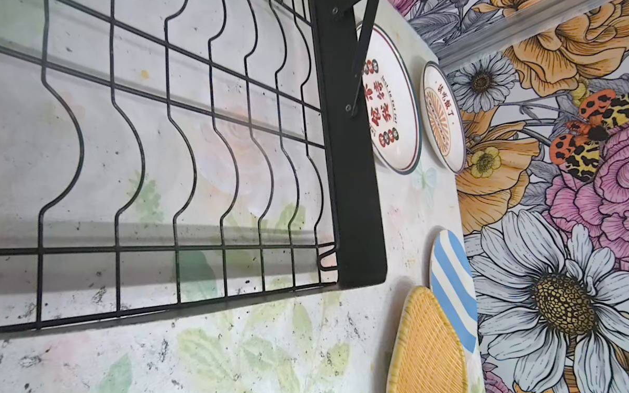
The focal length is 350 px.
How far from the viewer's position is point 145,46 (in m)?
0.233

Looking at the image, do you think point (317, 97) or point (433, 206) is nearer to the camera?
point (317, 97)

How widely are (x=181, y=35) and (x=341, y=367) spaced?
12.19 inches

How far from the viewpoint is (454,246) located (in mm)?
648

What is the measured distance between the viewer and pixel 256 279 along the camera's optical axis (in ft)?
0.910

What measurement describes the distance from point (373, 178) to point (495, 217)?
1.832ft

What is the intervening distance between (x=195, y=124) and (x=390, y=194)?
1.049 ft

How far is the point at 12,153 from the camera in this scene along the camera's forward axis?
0.537 feet

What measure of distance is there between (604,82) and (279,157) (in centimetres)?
68.0

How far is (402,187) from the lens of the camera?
1.781 ft

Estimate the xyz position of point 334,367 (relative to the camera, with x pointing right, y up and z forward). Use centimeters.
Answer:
(1.8, -15.5, 33.6)

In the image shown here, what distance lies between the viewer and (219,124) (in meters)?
0.271

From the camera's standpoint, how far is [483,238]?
0.784m

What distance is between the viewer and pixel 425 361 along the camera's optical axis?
1.444 feet

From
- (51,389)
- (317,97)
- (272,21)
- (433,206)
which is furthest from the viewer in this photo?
(433,206)

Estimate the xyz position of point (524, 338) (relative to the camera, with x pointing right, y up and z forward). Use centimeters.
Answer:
(39.4, -25.7, 71.1)

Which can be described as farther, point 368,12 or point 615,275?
point 615,275

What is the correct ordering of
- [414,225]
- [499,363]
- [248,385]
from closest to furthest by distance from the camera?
[248,385]
[414,225]
[499,363]

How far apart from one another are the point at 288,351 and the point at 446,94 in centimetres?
62.6

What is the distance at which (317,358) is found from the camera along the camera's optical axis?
1.043ft

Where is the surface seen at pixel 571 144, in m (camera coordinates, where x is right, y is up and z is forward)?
(0.465, 0.085, 0.724)

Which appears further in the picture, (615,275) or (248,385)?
(615,275)

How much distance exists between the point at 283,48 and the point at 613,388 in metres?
0.730
